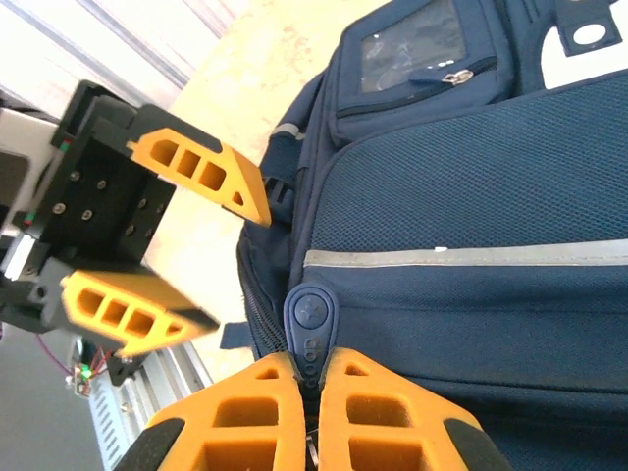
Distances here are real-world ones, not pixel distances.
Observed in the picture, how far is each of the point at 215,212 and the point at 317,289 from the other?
0.391 meters

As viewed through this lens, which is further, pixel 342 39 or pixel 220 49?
pixel 220 49

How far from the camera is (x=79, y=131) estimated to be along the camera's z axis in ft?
0.529

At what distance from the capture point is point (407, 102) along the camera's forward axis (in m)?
0.265

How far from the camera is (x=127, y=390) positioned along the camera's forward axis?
41.9 cm

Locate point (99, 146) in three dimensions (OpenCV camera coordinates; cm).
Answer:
(-9.4, -3.8, 16.5)

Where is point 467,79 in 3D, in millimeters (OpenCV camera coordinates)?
(96, -98, 241)

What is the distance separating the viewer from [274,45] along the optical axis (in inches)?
21.24

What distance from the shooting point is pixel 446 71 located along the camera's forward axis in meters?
0.252

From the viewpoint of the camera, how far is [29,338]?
61.6 centimetres

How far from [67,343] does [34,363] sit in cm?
8.6

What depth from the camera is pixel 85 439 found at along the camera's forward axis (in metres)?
0.429

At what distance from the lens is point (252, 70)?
54.7cm

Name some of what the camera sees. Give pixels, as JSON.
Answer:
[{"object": "bag", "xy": [461, 197]}]

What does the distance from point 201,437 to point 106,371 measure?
1.569 ft

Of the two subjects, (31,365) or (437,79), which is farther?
(31,365)

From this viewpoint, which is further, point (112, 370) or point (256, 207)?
point (112, 370)

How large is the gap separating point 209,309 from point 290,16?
1.389 feet
